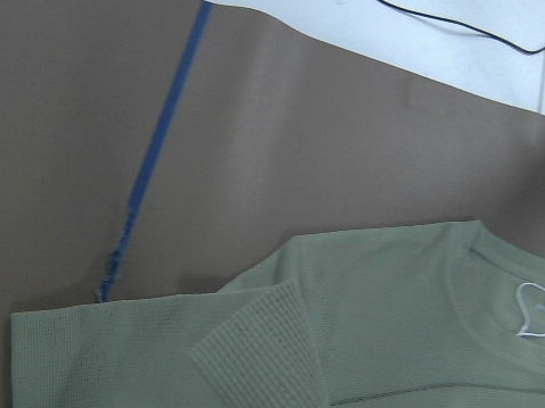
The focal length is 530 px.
[INFO] the surface at (488, 169)/the surface at (81, 180) farther from lens: the surface at (488, 169)
[INFO] the surface at (206, 150) z distance from camera: 17.1 inches
[INFO] the surface at (533, 123) camera depth: 19.8 inches
[INFO] the surface at (356, 23) vs the surface at (412, 266) closest: the surface at (412, 266)
[INFO] distance from camera to the surface at (366, 367): 16.3 inches
